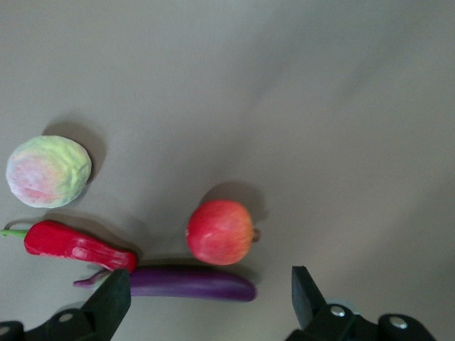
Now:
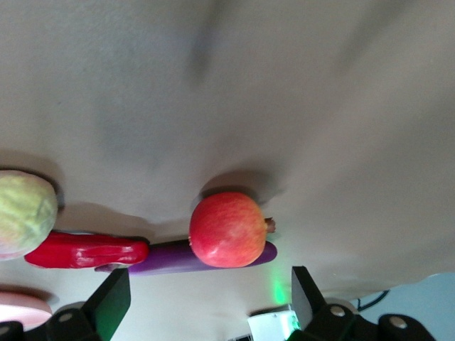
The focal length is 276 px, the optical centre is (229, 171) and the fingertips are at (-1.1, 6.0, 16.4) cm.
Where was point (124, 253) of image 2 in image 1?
[115, 257]
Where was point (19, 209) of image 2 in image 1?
[72, 159]
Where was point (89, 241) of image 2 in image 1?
[89, 237]
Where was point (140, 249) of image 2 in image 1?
[130, 259]
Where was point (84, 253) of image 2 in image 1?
[81, 244]
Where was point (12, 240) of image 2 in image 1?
[57, 177]
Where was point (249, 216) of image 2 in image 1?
[241, 215]
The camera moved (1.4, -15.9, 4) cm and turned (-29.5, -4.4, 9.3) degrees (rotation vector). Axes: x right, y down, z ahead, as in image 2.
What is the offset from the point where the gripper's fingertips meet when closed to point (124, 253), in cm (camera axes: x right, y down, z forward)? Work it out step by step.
In image 1: (115, 257)
Lens distortion: small
Without the rotation = (115, 257) rotated by (29.5, 4.4, -9.3) degrees = (146, 126)
Shift in y = 126 - 253 = -127 px
Pixels from centre = 126 - 171 = -45 px
Depth = (focal length * move down - pixels from centre * move ahead) / shift = (276 * (-15.9) - (-45) * 4) / (-127) = (-4388.4 - (-180)) / (-127) = -4208.4 / (-127) = 33.1 cm
Right of the camera = (x - centre x) * depth / focal length = (124 - 229) * 33.1 / 276 = -12.6 cm
Down from the camera = (y - centre y) * depth / focal length = (253 - 171) * 33.1 / 276 = 9.8 cm
From the fingertips = (right, down, depth) - fingertips = (-12.6, 9.8, 33.1) - (-1.1, 6.0, 16.4) = (-11.5, 3.8, 16.7) cm
Between the fingers? no
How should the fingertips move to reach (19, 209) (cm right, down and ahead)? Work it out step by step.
In image 1: (72, 159)
Lens distortion: small
Without the rotation = (72, 159) rotated by (29.5, 4.4, -9.3) degrees = (67, 33)
Shift in y = 33 - 209 = -176 px
Pixels from centre = 33 - 171 = -138 px
Depth = (focal length * move down - pixels from centre * move ahead) / shift = (276 * (-15.9) - (-138) * 4) / (-176) = (-4388.4 - (-552)) / (-176) = -3836.4 / (-176) = 21.8 cm
Right of the camera ~ -16.8 cm
Down from the camera ~ 3.0 cm
From the fingertips = (right, down, depth) - fingertips = (-16.8, 3.0, 21.8) - (-1.1, 6.0, 16.4) = (-15.7, -3.0, 5.4) cm
Between the fingers? no
